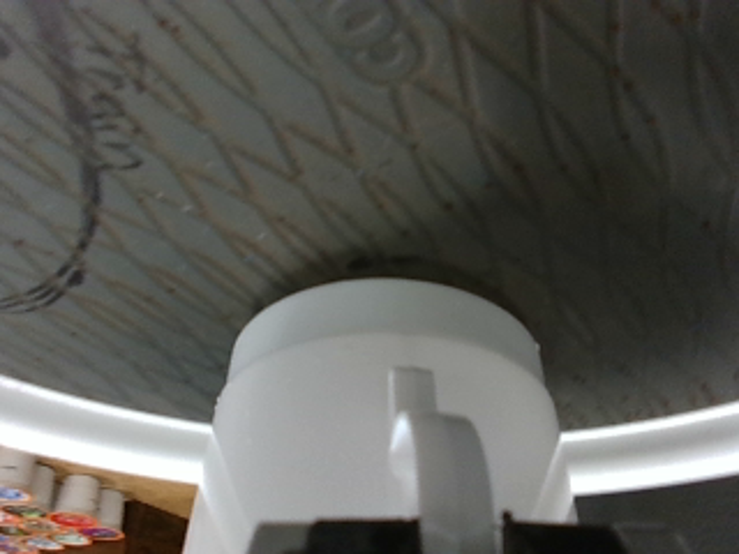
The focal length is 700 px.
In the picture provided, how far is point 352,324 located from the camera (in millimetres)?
125

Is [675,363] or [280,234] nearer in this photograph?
[280,234]

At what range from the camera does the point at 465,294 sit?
0.135 metres

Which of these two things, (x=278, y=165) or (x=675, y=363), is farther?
(x=675, y=363)

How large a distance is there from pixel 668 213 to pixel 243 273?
77 millimetres

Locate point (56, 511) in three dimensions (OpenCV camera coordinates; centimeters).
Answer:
(-33.0, 23.9, 72.2)

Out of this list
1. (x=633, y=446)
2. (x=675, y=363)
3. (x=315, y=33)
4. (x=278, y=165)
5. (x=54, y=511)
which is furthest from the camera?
(x=54, y=511)

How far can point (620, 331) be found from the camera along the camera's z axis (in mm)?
144

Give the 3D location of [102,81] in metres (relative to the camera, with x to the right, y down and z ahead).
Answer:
(-0.039, -0.027, 0.099)

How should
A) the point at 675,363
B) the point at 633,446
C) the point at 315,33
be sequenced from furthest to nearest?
the point at 633,446 > the point at 675,363 > the point at 315,33

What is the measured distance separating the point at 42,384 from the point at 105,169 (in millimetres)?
83

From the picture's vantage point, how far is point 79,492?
73.7 centimetres

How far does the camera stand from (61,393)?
177 millimetres

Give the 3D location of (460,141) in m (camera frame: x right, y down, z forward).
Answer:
(0.012, -0.020, 0.105)

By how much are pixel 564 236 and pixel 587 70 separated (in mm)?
35

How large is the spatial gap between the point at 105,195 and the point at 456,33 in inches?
2.56

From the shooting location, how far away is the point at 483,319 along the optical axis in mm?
133

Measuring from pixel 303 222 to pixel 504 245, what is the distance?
3.6 cm

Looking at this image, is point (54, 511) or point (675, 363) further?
point (54, 511)

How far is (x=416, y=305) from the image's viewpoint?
0.421 feet

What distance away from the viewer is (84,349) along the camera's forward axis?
0.525 ft

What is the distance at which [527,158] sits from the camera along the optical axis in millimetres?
107
